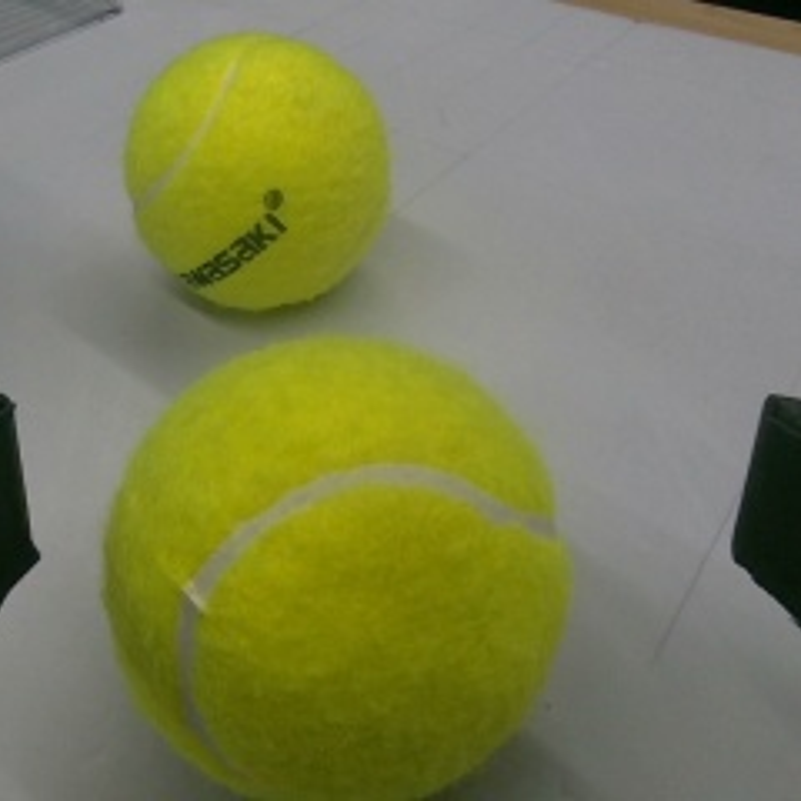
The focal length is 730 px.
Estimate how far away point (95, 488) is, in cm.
16.0
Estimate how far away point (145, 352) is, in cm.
18.9
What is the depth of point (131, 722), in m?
0.13
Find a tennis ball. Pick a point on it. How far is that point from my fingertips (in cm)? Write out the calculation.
Where the fingertips would meet: pixel (376, 442), depth ≈ 11.2 cm
Tennis ball: pixel (258, 148), depth ≈ 15.3 cm
Ahead = object depth − fingertip depth = 15.3 − 11.2 = 4.1 cm
Right of the fingertips ≈ -2.2 cm
Down from the fingertips ≈ -6.0 cm
Distance = √(ahead² + right² + down²) = √(4.1² + (-2.2)² + (-6.0)²) = 7.6 cm
